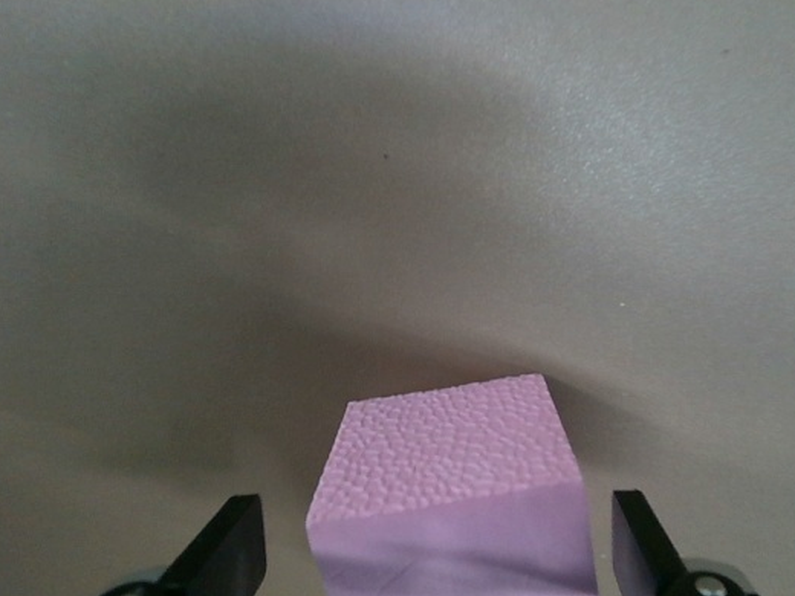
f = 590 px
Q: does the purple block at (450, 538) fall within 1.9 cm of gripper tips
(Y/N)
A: N
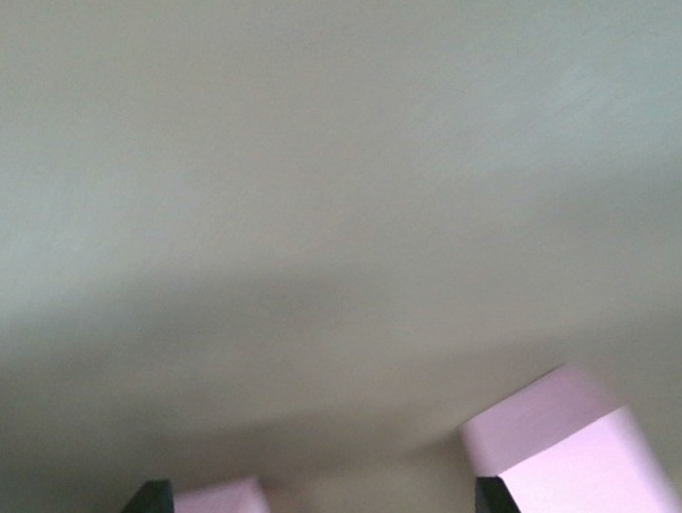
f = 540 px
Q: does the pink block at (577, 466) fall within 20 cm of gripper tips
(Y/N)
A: Y
